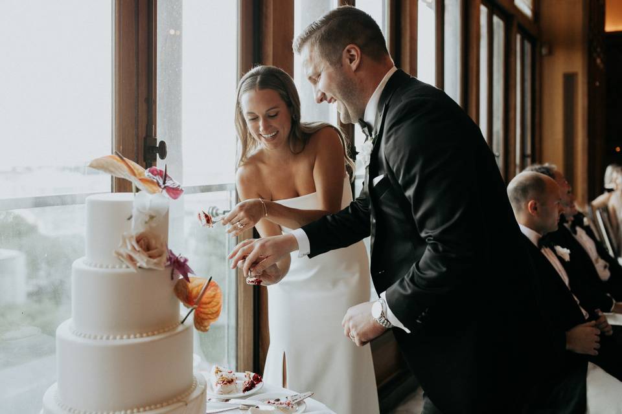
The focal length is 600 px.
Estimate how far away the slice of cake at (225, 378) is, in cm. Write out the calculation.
Edges: (221, 367), (221, 394)
Actual span ≈ 8.0 cm
Apparent span = 394 − 367 = 27 px
Depth = focal length × actual span / apparent span = 600 × 8.0 / 27 = 177.8 cm
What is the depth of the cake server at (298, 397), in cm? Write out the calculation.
Edges: (287, 400), (313, 394)
Actual span ≈ 7.5 cm
Apparent span = √((313 − 287)² + (400 − 394)²) = 27 px
Depth = focal length × actual span / apparent span = 600 × 7.5 / 27 = 166.7 cm
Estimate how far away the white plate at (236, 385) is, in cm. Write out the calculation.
Edges: (208, 386), (262, 382)
Actual span ≈ 15.7 cm
Apparent span = √((262 − 208)² + (386 − 382)²) = 54 px
Depth = focal length × actual span / apparent span = 600 × 15.7 / 54 = 174.4 cm
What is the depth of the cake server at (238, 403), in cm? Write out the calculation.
Edges: (207, 401), (261, 405)
Actual span ≈ 14.9 cm
Apparent span = √((261 − 207)² + (405 − 401)²) = 54 px
Depth = focal length × actual span / apparent span = 600 × 14.9 / 54 = 165.6 cm
